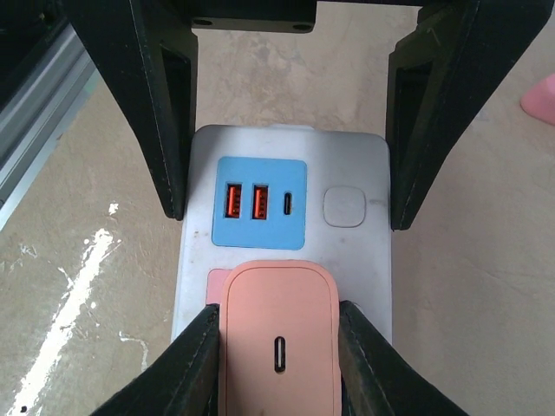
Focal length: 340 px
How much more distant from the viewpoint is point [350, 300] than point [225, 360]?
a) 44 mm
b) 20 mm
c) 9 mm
a
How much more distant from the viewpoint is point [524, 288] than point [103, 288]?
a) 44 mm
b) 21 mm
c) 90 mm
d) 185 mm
a
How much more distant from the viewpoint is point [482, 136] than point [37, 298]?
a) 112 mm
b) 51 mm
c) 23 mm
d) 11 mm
a
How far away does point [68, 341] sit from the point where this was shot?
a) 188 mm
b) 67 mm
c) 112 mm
a
